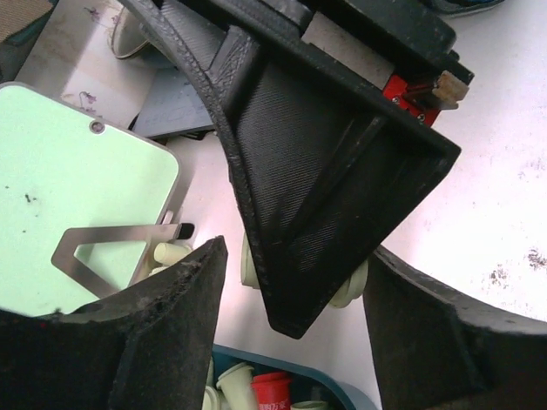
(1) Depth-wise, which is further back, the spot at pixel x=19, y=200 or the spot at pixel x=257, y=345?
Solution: spot at pixel x=19, y=200
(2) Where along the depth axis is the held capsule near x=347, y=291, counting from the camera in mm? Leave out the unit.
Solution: 122
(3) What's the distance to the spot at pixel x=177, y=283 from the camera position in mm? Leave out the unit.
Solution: 99
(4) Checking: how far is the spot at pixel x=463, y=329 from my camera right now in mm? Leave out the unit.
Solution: 69
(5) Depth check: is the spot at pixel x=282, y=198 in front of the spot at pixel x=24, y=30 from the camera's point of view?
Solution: Yes.
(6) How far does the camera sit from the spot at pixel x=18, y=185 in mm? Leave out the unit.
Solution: 400
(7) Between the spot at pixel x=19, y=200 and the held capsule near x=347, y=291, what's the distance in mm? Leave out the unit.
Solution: 429
